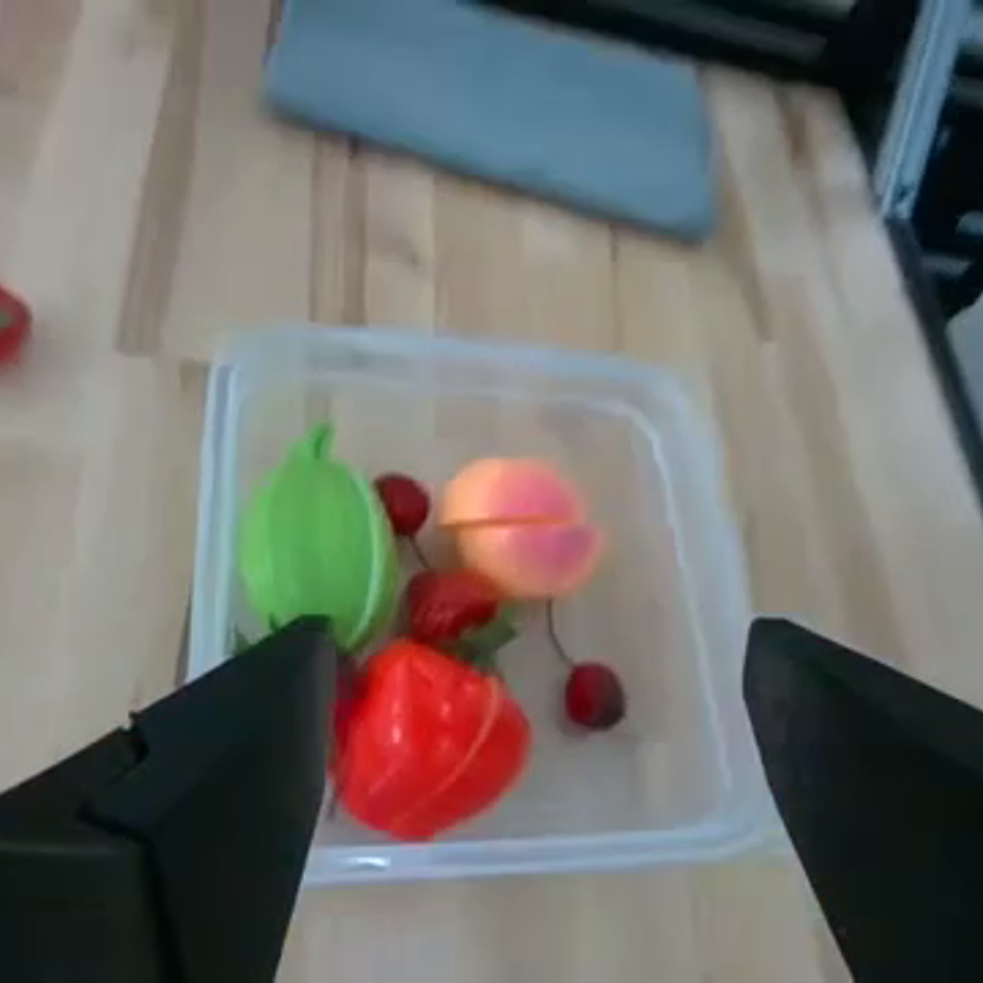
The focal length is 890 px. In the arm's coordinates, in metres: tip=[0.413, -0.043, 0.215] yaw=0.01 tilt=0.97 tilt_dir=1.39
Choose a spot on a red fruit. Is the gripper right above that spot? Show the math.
Red fruit: at (593, 684)
Where the gripper would land: (325, 916)
Gap right in the image ≈ 0.085 m
Gap up in the image ≈ 0.075 m
Image right, in the arm's axes = (cos(yaw), sin(yaw)) = (cos(0.01), sin(0.01)) = (1.000, 0.010)
Image up, in the arm's axes = (-sin(yaw), cos(yaw)) = (-0.010, 1.000)
Move = gap right × image right + gap up × image up = 0.085 × (1.000, 0.010) + 0.075 × (-0.010, 1.000) = (0.084, 0.076) m
New position = tip + move = (0.413, -0.043) + (0.084, 0.076) = (0.497, 0.033) m
Distance to move = √(0.084² + 0.076²) = 0.113 m
Lined up (within 0.02 m)? 0.113 ≥ 0.02, so no
